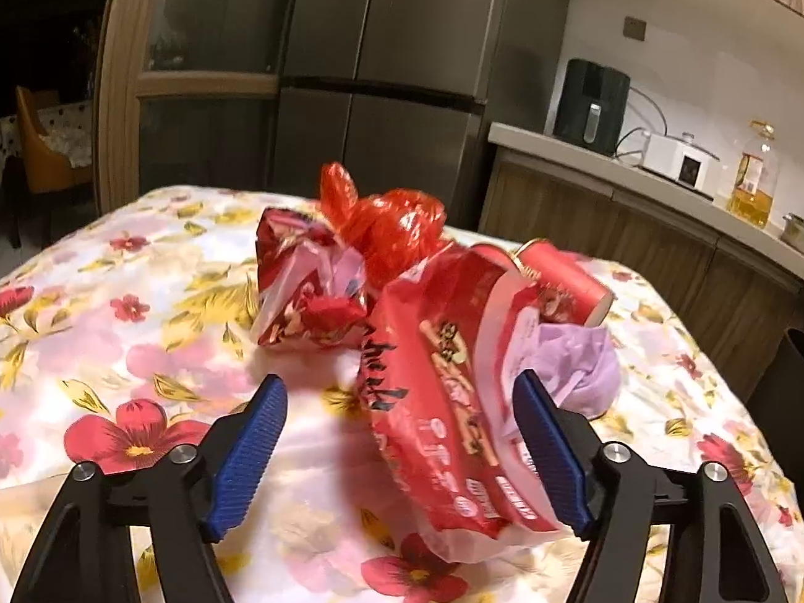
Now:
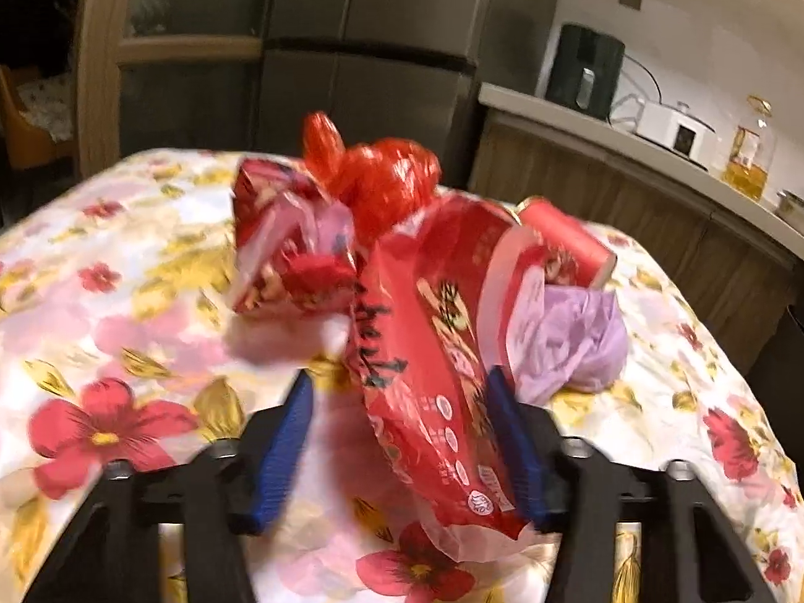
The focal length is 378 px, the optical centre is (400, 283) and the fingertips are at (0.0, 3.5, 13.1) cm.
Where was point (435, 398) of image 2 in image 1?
[430, 420]
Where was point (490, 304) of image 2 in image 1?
[486, 341]
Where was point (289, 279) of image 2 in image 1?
[308, 318]
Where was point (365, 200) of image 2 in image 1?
[376, 247]
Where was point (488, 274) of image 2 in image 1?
[485, 315]
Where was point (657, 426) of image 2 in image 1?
[648, 452]
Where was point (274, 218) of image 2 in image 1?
[294, 263]
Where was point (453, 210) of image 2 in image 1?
[452, 259]
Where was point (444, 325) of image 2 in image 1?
[443, 360]
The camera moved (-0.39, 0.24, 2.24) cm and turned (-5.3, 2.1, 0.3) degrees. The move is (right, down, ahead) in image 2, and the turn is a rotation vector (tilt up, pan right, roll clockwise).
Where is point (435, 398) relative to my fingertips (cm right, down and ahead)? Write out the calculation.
Match in image 1: (430, 420)
Lens distortion: small
With the camera's turn undone = (430, 420) rotated by (5.3, -2.1, -0.3) degrees = (416, 381)
Disparity in x = 416 − 435 = -19 px
Pixels from centre = 416 − 400 = 16 px
Depth = (focal length × move right − pixels from centre × move ahead) / disparity = (378 × (-0.39) − 16 × 2.24) / (-19) = (-147.42 − 35.84) / (-19) = -183.26 / (-19) = 9.6 cm
Right of the camera = (x − centre x) × depth / focal length = (435 − 400) × 9.6 / 378 = 0.9 cm
Down from the camera = (y − centre y) × depth / focal length = (398 − 283) × 9.6 / 378 = 2.9 cm
From the fingertips = (right, down, depth) − fingertips = (0.9, 2.9, 9.6) − (0.0, 3.5, 13.1) = (0.9, -0.6, -3.5) cm
Would the fingertips close on that exact spot? maybe
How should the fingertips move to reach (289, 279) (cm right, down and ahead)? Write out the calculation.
Match in image 1: (308, 318)
Lens distortion: small
With the camera's turn undone = (308, 318) rotated by (5.3, -2.1, -0.3) degrees = (294, 284)
Disparity in x = 294 − 289 = 5 px, too small to triangulate
Estimated depth ≈ 15.1 cm
Right of the camera ≈ -4.6 cm
Down from the camera ≈ -0.2 cm
From the fingertips = (right, down, depth) − fingertips = (-4.6, -0.2, 15.1) − (0.0, 3.5, 13.1) = (-4.6, -3.7, 2.0) cm
Would the fingertips close on that exact spot? no
